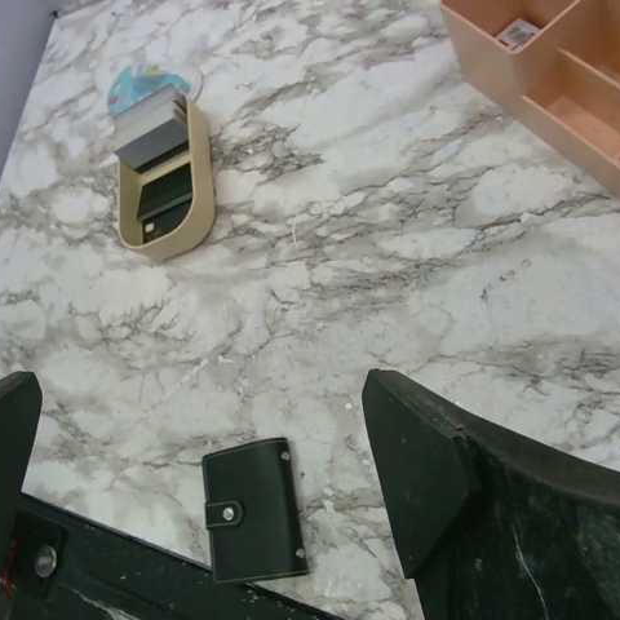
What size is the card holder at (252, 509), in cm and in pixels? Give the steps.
True size: about 10.3 cm
Edge pixels: (241, 445), (261, 581)
Apparent size = sqrt((261 - 241)^2 + (581 - 445)^2) = 137 px
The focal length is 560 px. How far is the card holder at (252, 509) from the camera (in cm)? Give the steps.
Distance = focal length * true size / apparent size = 560 * 10.3 / 137 = 42.1 cm
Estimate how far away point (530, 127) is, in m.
0.424
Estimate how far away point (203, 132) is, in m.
0.599
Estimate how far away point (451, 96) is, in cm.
47.4
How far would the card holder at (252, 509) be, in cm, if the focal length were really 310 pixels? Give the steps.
Distance = focal length * true size / apparent size = 310 * 10.3 / 137 = 23.3 cm
